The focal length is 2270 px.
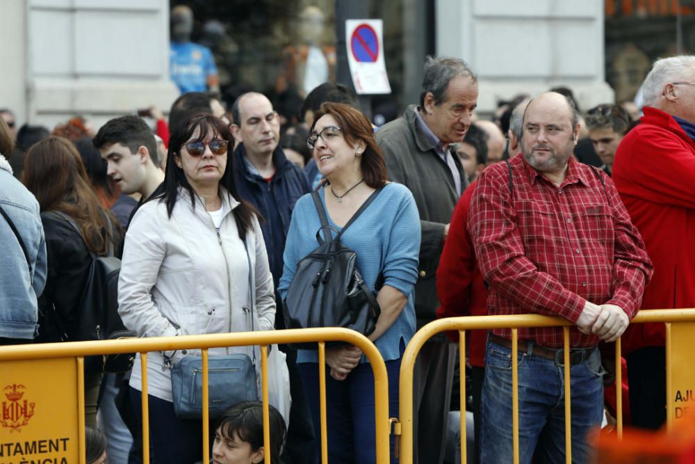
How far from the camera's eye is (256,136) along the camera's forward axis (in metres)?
12.5

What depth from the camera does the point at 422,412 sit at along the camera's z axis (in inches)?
462

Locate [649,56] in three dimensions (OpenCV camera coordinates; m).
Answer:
(3.73, -2.17, 28.02)

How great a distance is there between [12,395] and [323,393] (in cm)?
144

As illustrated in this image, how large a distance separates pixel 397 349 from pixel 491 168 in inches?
35.2

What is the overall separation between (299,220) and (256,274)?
1.12ft

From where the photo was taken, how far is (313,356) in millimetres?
9812

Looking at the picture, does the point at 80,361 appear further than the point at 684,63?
No

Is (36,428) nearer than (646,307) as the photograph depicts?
Yes

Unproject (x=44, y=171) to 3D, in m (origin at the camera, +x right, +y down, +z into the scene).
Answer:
(-1.52, -0.30, 11.38)

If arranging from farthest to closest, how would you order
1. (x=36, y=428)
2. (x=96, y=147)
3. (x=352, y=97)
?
(x=352, y=97)
(x=96, y=147)
(x=36, y=428)

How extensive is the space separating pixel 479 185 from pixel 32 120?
11002 mm

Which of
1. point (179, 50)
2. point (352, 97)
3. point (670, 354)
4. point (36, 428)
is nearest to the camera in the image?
point (36, 428)

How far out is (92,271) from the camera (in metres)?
11.1

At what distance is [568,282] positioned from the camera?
9453 millimetres

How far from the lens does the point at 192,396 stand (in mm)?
9258

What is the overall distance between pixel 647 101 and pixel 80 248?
2.85 meters

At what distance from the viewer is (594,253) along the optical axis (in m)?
9.59

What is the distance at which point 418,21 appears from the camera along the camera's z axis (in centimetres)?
2514

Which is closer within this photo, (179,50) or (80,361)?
(80,361)

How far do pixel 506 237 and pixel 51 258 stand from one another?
8.60 ft

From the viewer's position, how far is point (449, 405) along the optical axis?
1186cm

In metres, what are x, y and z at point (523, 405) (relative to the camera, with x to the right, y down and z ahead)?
(0.74, 0.73, 9.58)
